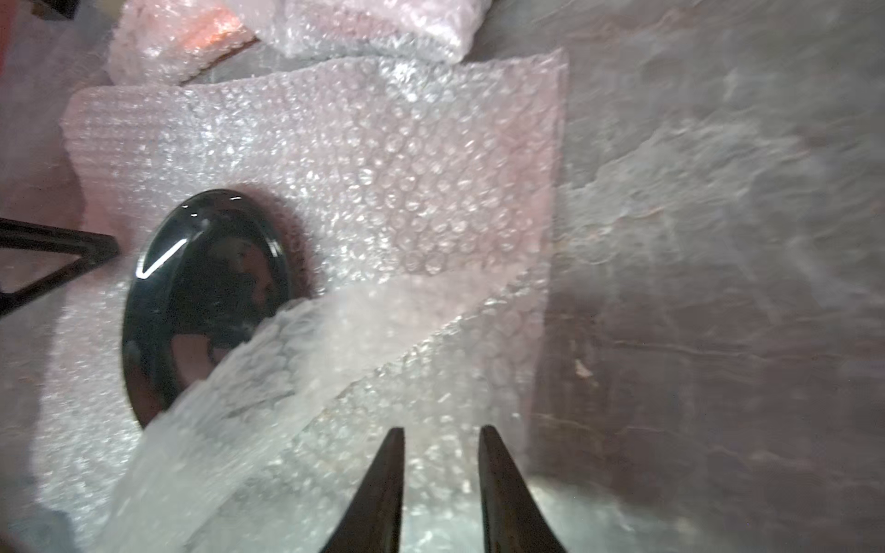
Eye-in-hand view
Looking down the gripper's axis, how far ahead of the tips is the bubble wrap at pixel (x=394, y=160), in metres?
0.117 metres

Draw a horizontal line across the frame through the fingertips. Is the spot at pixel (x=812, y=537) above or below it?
below

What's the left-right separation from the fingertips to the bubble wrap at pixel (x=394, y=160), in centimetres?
2.5 centimetres to the left

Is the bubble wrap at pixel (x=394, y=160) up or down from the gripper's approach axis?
up

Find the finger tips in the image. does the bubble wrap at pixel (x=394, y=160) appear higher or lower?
higher

